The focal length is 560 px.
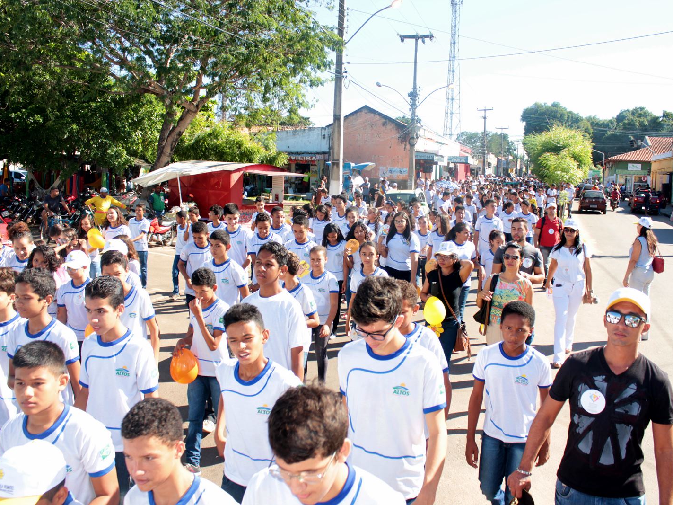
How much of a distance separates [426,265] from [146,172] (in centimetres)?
2331

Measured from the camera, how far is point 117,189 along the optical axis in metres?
26.5

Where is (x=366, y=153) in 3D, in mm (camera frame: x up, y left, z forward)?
(7476, -2299, 41956)

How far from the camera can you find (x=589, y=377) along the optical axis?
2.77m

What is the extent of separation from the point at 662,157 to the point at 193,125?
125 feet

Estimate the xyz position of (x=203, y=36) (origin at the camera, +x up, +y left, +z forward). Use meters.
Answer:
(6.92, 4.27, 17.94)

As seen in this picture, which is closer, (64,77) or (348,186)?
(64,77)

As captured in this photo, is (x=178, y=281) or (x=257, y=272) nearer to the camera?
(x=257, y=272)

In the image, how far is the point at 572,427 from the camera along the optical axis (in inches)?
112

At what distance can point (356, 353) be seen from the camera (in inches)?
116

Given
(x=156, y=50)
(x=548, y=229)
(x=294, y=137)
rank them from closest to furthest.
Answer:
(x=548, y=229), (x=156, y=50), (x=294, y=137)

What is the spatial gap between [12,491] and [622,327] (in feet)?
9.08

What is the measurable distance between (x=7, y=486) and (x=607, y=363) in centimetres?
271

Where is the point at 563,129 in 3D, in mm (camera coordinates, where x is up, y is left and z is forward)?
(10608, -19622, 47626)

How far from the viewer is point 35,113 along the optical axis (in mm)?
20351

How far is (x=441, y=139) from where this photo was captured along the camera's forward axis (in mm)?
50061

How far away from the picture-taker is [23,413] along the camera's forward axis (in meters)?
2.86

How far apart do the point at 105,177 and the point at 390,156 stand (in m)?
20.8

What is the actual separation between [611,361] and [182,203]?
19500mm

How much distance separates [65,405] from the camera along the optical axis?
2.91 meters

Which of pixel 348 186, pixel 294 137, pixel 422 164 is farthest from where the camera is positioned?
pixel 422 164

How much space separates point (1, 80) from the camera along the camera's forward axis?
18573mm
